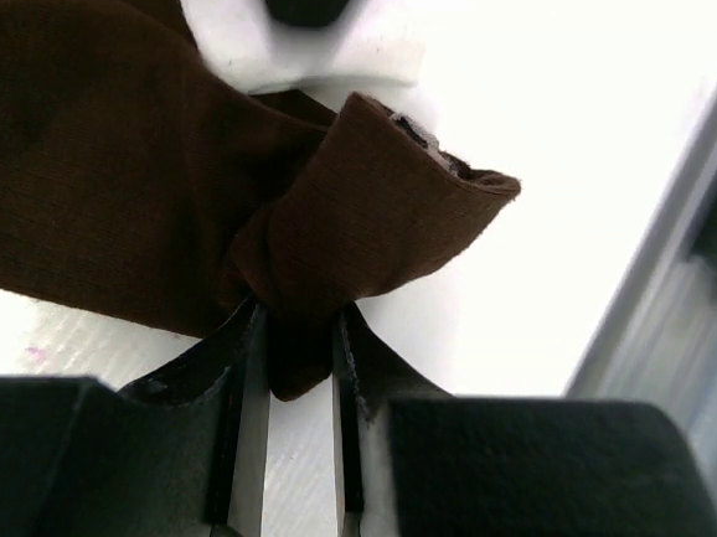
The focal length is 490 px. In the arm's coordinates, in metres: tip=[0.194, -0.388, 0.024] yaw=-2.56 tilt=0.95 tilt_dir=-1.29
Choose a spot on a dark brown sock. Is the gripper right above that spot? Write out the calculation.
Dark brown sock: pixel (92, 151)
Spot straight below the gripper: (306, 300)
Error right in the image ≈ -0.060 m
Error up in the image ≈ 0.041 m
Image right, in the arm's axes = (cos(yaw), sin(yaw)) = (cos(-2.56), sin(-2.56)) = (-0.836, -0.549)
Image up, in the arm's axes = (-sin(yaw), cos(yaw)) = (0.549, -0.836)
Move = error right · image right + error up · image up = -0.060 · (-0.836, -0.549) + 0.041 · (0.549, -0.836) = (0.073, -0.001) m
Goal = tip + move = (0.194, -0.388) + (0.073, -0.001) = (0.267, -0.389) m
Distance to move = √(0.073² + (-0.001)²) = 0.073 m
Lined up (within 0.02 m)? 0.073 ≥ 0.02, so no
